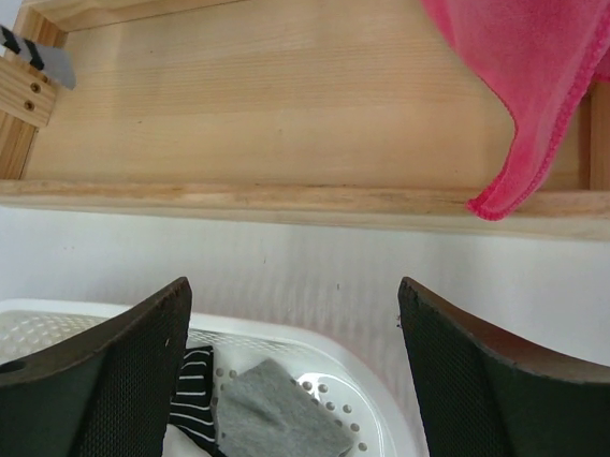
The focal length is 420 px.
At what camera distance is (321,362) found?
0.283m

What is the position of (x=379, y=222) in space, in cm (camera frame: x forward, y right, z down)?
(28.5, 5.0, -0.4)

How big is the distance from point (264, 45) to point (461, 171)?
21.4 centimetres

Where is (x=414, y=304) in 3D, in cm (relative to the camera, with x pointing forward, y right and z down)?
(12.9, 3.3, 2.3)

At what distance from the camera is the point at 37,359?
0.080m

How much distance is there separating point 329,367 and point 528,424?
8.92 inches

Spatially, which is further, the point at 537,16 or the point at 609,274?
the point at 609,274

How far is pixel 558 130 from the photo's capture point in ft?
0.478

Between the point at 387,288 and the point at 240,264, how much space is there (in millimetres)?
120

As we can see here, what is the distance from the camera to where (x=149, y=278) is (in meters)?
0.370

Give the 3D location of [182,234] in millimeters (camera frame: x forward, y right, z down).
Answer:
(369, -109, 5)

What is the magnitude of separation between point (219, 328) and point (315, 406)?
9.7 centimetres

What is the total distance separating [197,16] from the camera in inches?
16.69

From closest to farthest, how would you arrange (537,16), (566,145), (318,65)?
1. (537,16)
2. (566,145)
3. (318,65)

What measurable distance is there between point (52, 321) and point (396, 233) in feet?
0.907

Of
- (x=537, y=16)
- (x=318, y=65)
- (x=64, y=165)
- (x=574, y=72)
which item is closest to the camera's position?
(x=574, y=72)

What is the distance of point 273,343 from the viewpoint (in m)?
0.243

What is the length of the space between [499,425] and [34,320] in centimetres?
35.2

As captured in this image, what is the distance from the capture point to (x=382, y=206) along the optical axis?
25.9 centimetres

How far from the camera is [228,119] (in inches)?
14.82

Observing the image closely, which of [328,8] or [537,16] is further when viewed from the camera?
[328,8]

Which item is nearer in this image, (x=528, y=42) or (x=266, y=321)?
(x=528, y=42)

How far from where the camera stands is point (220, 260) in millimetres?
349
